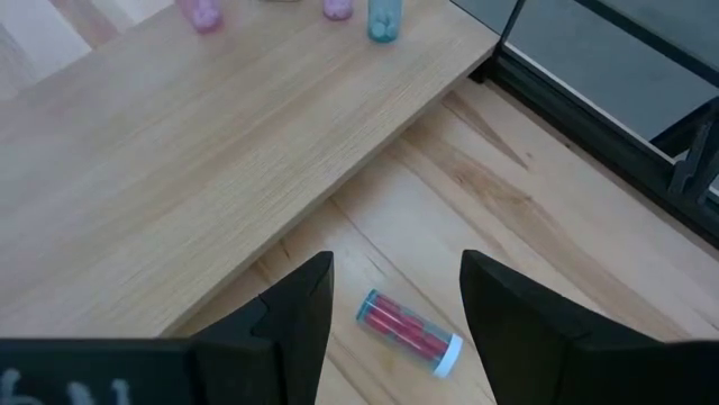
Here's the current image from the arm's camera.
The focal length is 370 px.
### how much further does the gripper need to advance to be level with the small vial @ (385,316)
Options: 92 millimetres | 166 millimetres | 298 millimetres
92 millimetres

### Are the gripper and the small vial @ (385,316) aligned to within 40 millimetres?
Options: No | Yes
No

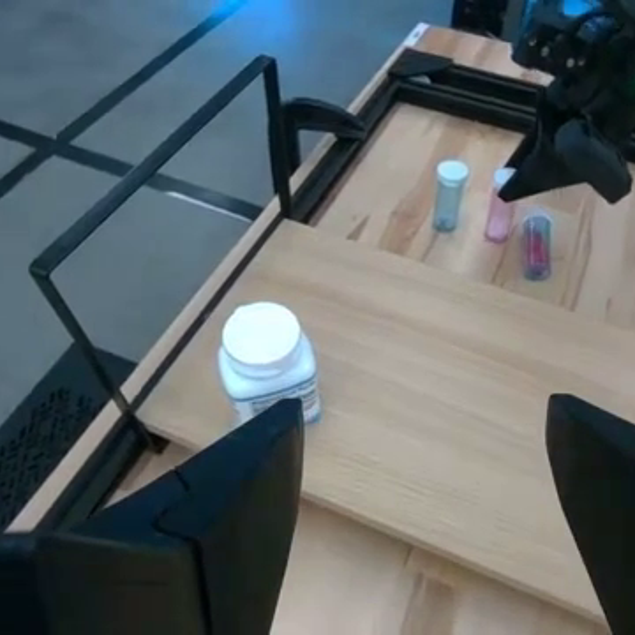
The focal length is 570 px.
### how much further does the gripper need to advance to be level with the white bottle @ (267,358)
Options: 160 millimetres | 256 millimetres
160 millimetres

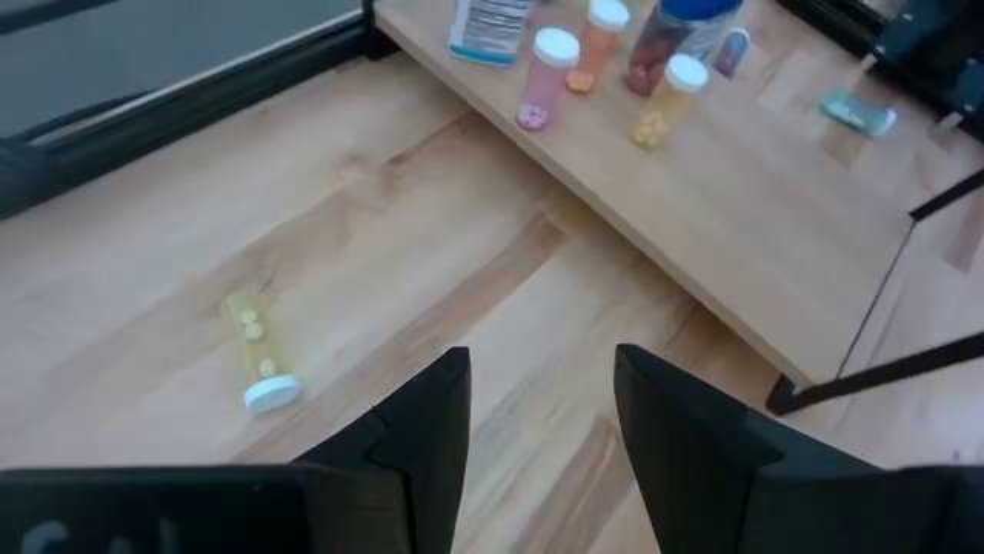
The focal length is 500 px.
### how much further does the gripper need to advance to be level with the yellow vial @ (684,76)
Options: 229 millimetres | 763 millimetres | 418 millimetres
229 millimetres

